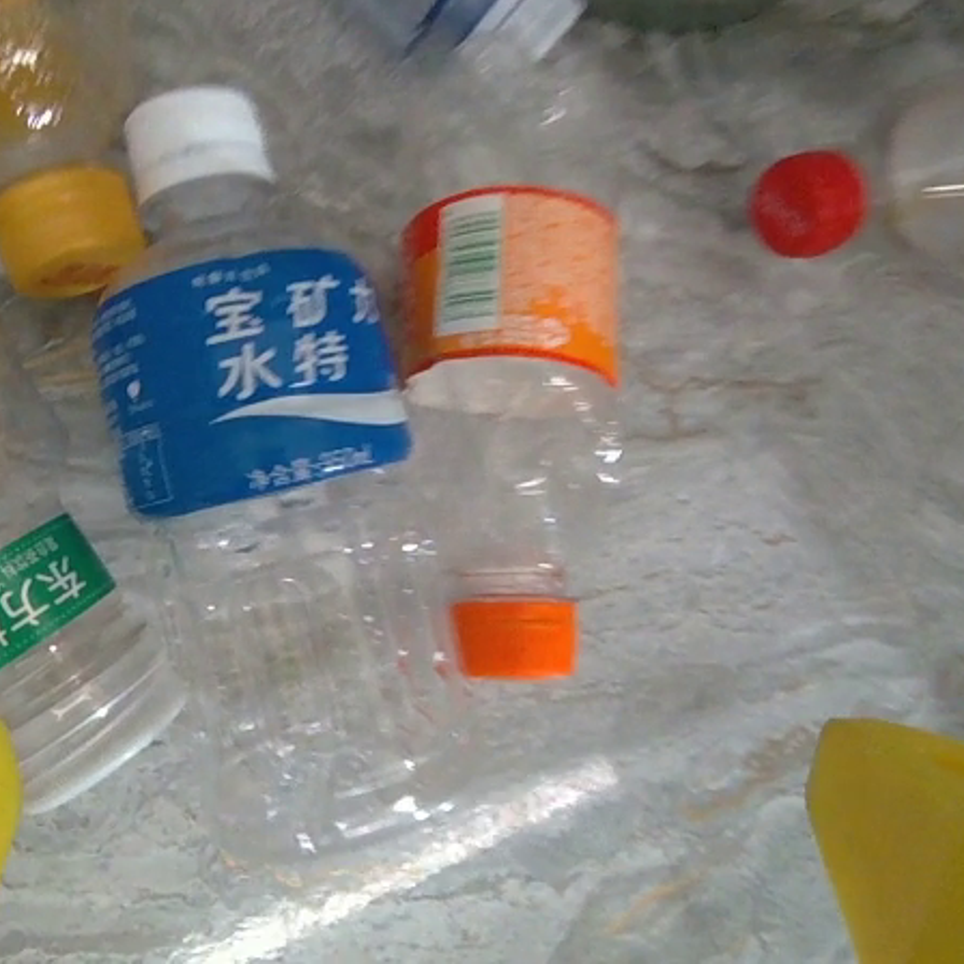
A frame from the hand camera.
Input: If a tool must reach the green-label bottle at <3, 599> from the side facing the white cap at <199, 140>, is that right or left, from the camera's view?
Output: right
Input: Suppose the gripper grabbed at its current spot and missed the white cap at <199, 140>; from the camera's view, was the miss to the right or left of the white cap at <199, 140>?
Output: right
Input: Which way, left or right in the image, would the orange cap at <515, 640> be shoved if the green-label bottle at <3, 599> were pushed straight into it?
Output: right
